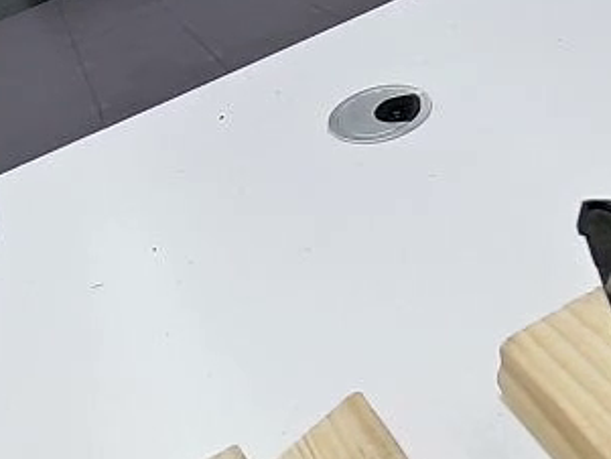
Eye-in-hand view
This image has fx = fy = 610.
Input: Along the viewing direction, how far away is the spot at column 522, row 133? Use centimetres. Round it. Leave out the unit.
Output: 32
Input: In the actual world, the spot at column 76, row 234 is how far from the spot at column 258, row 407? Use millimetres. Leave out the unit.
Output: 195
